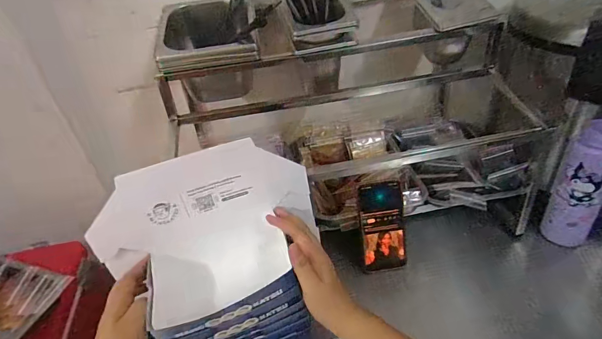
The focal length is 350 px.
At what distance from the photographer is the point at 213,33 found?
659 mm

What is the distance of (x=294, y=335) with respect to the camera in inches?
19.68

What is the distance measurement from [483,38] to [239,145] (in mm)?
490

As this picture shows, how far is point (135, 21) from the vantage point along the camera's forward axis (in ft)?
2.215

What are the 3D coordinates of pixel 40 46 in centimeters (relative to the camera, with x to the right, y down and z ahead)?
(-45.5, -21.4, 61.8)

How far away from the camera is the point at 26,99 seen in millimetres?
638

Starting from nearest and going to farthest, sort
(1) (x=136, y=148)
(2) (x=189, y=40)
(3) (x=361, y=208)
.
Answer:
(3) (x=361, y=208) → (2) (x=189, y=40) → (1) (x=136, y=148)

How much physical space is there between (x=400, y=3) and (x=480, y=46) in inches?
6.91

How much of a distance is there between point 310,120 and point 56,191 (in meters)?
0.559

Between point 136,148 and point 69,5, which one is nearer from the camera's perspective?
point 69,5

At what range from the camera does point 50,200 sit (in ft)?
2.400

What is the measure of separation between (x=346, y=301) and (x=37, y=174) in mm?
660

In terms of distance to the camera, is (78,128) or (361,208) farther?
(78,128)

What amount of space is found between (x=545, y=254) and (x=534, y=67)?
340 millimetres

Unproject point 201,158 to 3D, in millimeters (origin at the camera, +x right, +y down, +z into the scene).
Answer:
(-127, -14, 451)

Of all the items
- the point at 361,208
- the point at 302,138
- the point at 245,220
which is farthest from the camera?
the point at 302,138

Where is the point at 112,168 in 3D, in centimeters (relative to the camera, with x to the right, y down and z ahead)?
(-39.7, -0.3, 74.8)

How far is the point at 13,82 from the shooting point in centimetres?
61.5

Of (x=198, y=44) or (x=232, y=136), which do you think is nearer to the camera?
(x=198, y=44)

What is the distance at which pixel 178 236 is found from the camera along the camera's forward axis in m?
0.493

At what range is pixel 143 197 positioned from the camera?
17.58 inches

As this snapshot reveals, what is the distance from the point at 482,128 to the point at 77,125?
2.780 ft

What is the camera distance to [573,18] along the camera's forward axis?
528 millimetres
